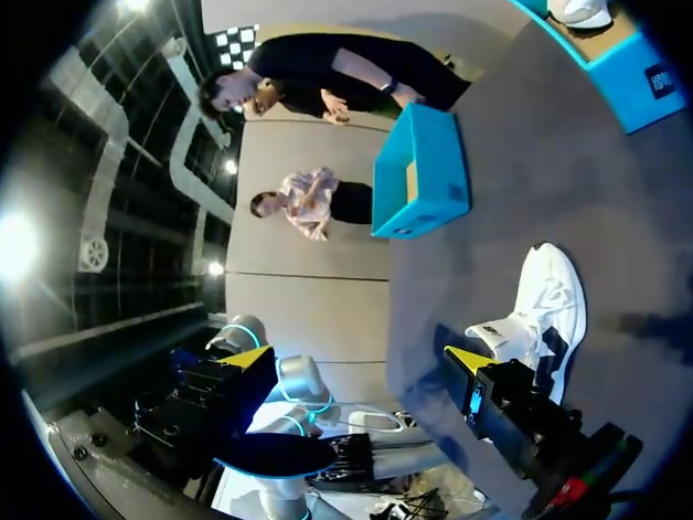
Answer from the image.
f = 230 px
From the camera's point of view, is the shoe @ x=542, y=309 more than 0.4 metres away? no
From the camera's point of view, is the spot at pixel x=194, y=218 more than 10 metres away? no
From the camera's point of view, is the spot at pixel x=444, y=173 more than 0.2 metres away? yes
From the camera's point of view, is the spot at pixel x=345, y=339 more than 1 metre away? yes
From the camera's point of view, is the spot at pixel x=380, y=307 more than 4 metres away? no
